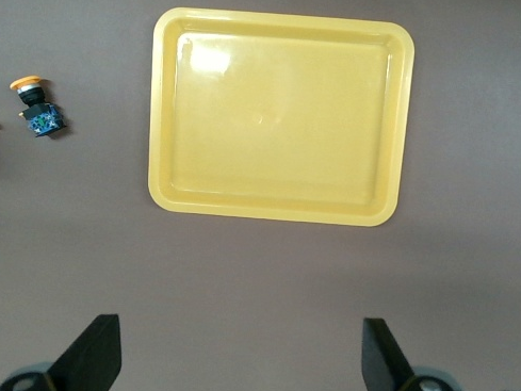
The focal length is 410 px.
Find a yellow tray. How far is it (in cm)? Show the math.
Pixel: (280, 110)
Edge pixels: (151, 107), (405, 126)
Size in pixels = sqrt((405 - 151)^2 + (126 - 107)^2) = 255 px
Actual size ≈ 33.6 cm
Depth = focal length * actual size / size in pixels = 410 * 33.6 / 255 = 54.0 cm
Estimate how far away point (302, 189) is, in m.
0.577
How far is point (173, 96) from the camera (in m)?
0.560
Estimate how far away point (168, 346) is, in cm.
60.8
